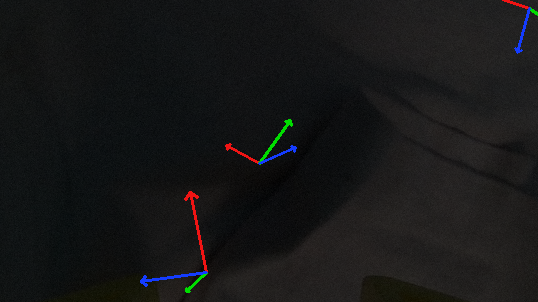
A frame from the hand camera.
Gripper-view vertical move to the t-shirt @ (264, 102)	Up.
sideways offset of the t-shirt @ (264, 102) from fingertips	Right 1 mm.
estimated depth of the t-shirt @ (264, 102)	117 mm.
